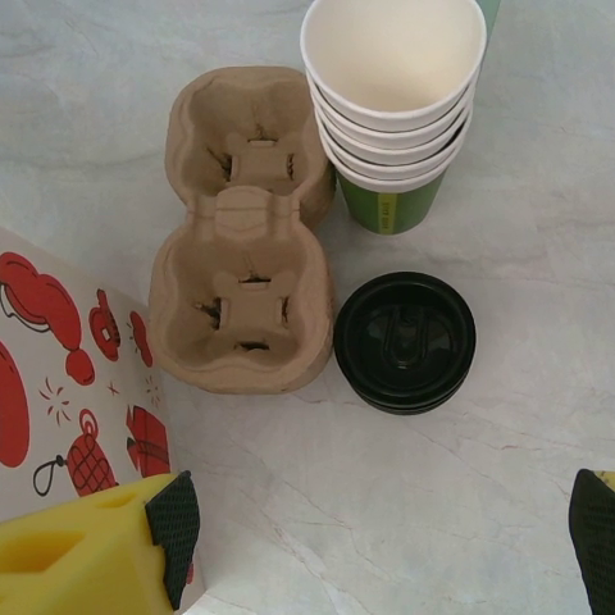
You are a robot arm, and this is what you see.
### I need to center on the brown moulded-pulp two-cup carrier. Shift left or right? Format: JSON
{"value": "left"}

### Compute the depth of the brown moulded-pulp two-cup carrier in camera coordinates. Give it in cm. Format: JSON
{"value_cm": 31.4}

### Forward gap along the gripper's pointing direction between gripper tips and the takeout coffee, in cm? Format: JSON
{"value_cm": 26.0}

